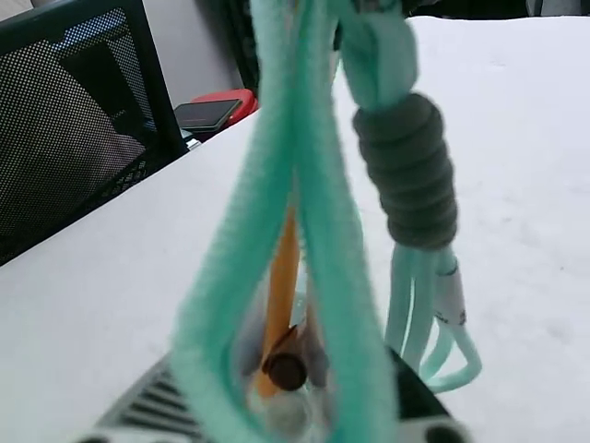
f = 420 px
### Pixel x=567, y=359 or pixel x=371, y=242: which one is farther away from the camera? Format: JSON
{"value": "pixel x=371, y=242"}

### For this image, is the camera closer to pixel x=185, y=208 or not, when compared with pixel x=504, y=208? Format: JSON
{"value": false}

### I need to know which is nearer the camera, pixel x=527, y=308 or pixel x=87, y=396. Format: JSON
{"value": "pixel x=527, y=308"}

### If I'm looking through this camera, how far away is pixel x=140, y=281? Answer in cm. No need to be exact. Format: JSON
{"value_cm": 36}

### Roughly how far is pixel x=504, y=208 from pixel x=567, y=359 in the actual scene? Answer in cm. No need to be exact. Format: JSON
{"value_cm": 12}

